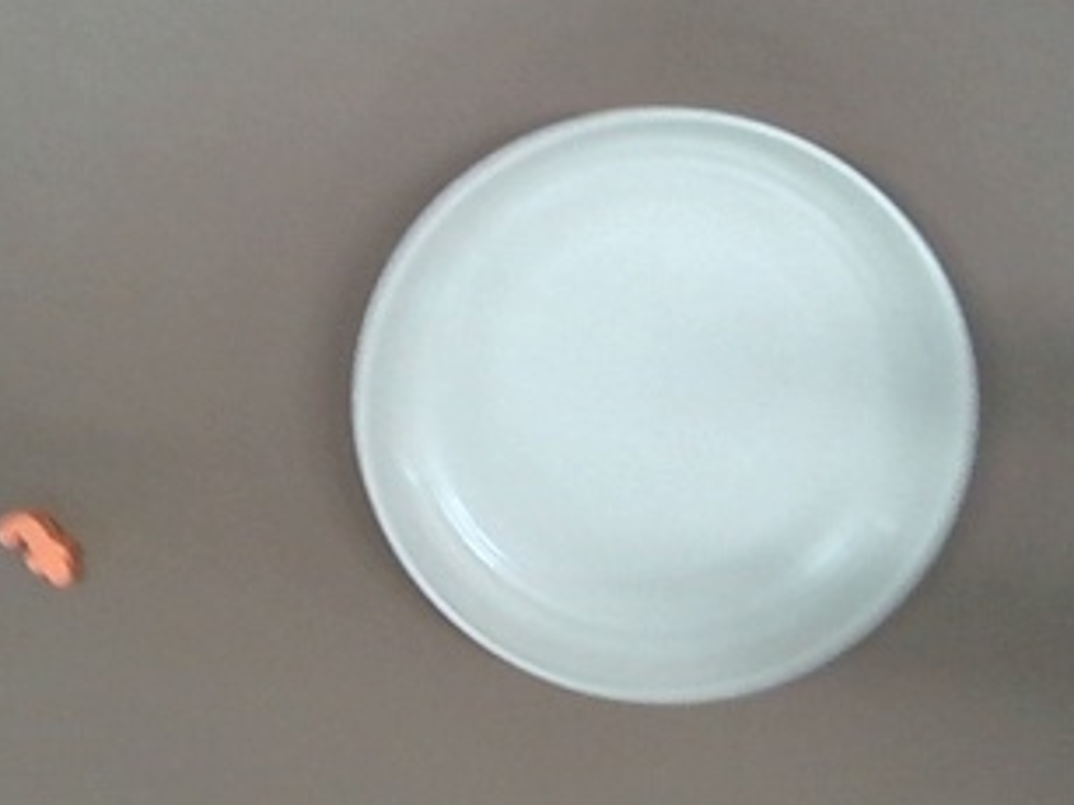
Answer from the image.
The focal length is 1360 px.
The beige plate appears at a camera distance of 0.460 m.
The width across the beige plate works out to 0.202 m.
